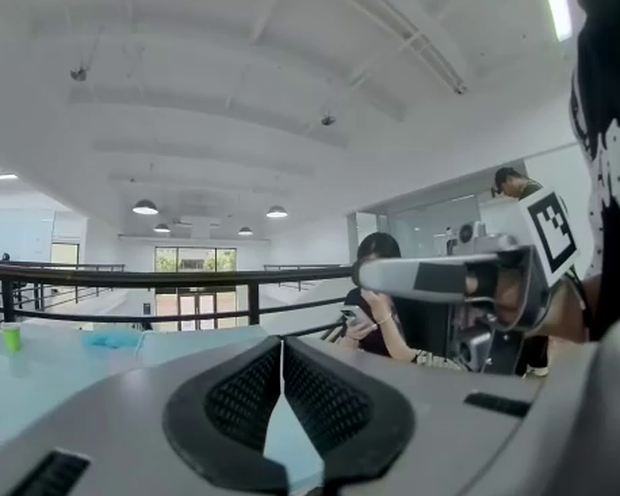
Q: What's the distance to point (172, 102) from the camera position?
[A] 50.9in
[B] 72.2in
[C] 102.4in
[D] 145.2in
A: [C]
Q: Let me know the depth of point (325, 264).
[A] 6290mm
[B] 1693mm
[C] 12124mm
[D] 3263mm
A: [A]
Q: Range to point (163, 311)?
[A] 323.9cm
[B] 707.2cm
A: [B]
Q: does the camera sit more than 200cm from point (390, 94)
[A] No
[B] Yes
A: [B]
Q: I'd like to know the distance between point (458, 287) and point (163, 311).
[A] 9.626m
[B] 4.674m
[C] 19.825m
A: [A]
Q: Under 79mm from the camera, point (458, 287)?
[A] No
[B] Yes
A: [A]
